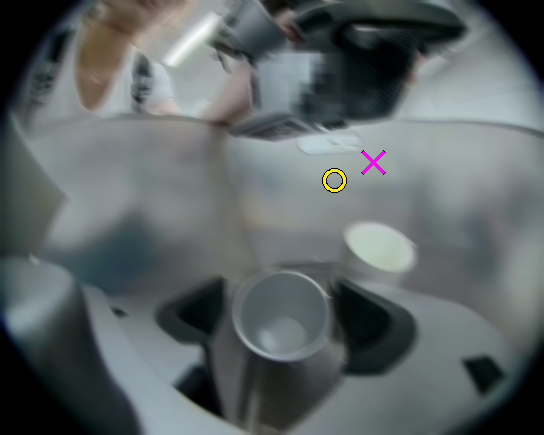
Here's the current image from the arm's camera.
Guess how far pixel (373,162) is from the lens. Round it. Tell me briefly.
It's about 42 centimetres away.

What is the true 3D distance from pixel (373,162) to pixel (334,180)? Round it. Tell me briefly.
I'd say 18 centimetres.

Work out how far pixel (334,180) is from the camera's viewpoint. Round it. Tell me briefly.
Estimated at 48 centimetres.

